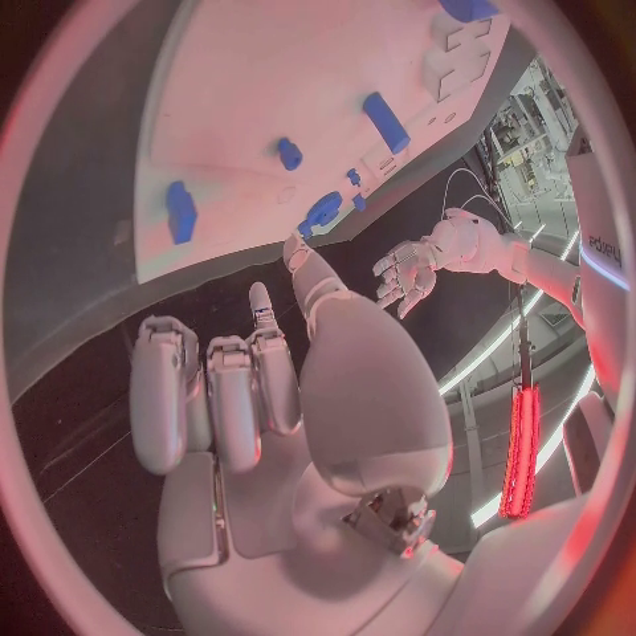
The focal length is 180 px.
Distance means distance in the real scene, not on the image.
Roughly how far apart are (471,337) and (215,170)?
5.335 feet

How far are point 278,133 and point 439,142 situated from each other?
36.4 centimetres

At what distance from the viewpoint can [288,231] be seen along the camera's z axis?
0.880ft

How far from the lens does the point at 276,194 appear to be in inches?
6.37

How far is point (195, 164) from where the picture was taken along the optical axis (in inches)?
2.61

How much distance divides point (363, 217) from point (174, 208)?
0.580 metres

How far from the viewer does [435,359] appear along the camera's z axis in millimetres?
1145

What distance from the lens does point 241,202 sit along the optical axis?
0.138 m

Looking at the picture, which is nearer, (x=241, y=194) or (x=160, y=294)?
(x=241, y=194)

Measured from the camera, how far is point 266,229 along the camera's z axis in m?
0.220

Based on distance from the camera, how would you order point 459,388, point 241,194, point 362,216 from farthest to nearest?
1. point 459,388
2. point 362,216
3. point 241,194

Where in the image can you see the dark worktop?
(93, 318)

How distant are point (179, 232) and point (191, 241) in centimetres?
6.6

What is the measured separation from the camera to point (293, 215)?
0.230m

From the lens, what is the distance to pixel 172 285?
0.569ft

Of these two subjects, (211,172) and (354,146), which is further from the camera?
(354,146)

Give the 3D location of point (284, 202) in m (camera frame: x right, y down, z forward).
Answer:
(-0.031, -0.103, 0.184)

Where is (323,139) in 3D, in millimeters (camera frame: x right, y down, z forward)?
(9, -114, 117)
